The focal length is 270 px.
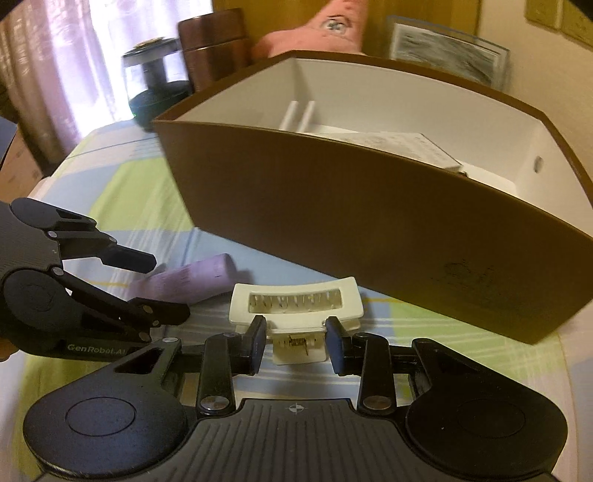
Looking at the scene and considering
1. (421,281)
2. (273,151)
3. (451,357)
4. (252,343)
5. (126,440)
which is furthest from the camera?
(421,281)

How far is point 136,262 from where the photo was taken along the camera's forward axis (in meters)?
0.204

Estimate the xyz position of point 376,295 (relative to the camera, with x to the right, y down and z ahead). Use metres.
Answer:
(0.063, 0.030, 0.206)

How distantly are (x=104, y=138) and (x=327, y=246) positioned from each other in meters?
0.532

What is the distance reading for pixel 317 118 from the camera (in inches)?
14.42

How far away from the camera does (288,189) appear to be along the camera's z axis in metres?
0.165

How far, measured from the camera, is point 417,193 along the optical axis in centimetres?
12.5

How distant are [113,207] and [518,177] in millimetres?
531

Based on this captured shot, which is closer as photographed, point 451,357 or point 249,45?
point 451,357

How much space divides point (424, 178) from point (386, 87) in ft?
0.822

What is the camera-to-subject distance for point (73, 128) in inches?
46.19

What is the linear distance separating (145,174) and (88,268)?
15.8 cm

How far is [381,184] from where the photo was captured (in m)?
0.132

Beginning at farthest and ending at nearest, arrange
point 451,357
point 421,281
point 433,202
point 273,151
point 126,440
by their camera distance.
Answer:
1. point 421,281
2. point 273,151
3. point 433,202
4. point 451,357
5. point 126,440

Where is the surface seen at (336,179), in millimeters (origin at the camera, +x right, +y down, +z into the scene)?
(22, -41, 142)

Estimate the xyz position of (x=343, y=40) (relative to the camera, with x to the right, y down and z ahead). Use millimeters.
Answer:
(70, -315, 309)

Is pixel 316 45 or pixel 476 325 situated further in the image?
pixel 316 45

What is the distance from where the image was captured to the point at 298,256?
219 millimetres

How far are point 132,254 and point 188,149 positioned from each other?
0.096 metres

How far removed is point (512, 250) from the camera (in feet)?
0.384

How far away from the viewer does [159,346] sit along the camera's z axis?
8.0 cm

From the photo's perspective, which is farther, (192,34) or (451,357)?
(192,34)

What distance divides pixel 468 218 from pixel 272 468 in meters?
0.135
